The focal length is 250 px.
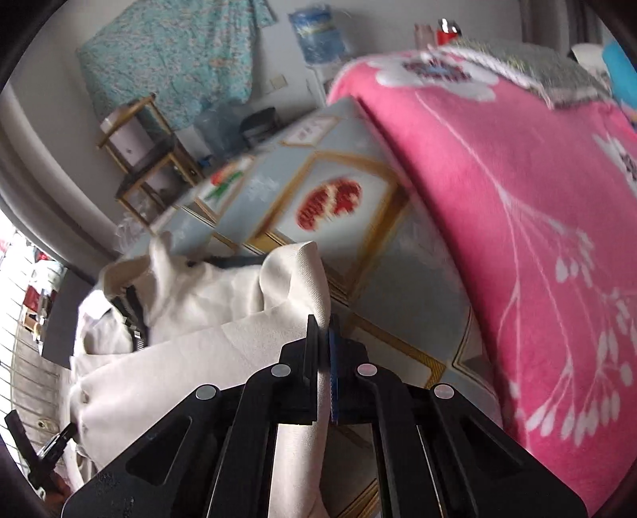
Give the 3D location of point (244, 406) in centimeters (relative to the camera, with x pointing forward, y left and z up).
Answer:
(5.6, 2.2, -3.9)

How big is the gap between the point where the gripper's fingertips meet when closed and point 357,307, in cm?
3.1

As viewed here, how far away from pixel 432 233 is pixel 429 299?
0.179ft

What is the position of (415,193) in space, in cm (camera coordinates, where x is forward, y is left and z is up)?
(19.5, -7.9, 6.0)

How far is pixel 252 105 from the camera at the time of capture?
1.227 metres

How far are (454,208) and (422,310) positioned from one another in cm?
8.9

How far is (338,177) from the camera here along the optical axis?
21.6 centimetres

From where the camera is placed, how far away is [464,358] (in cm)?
11.8

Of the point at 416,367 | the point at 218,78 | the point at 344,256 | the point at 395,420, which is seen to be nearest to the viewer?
the point at 395,420

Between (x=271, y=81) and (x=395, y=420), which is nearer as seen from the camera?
(x=395, y=420)

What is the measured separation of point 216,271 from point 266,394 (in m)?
0.169

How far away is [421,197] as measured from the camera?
20.1 centimetres

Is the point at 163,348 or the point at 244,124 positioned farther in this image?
the point at 244,124

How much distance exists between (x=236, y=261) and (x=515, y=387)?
242 mm

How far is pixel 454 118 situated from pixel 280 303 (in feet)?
0.778

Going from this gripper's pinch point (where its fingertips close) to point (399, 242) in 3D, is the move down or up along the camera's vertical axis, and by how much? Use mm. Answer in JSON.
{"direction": "up", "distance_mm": 51}

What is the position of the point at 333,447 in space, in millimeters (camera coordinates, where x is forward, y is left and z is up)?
(114, -5, -108)

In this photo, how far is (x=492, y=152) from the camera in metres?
0.159

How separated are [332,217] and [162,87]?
163.2 centimetres

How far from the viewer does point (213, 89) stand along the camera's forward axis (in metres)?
1.107

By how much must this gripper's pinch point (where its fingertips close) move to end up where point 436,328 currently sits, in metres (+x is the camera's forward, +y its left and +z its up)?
(0.002, -0.065, -0.002)

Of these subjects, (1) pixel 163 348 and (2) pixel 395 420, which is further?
(1) pixel 163 348

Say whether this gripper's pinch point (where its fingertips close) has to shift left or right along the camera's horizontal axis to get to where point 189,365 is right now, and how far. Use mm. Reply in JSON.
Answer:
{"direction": "left", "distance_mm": 105}

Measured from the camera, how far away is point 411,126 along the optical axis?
0.711ft

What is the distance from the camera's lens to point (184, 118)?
1.182 meters

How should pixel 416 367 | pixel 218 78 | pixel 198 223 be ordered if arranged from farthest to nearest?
pixel 218 78, pixel 198 223, pixel 416 367

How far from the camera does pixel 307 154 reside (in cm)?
24.9
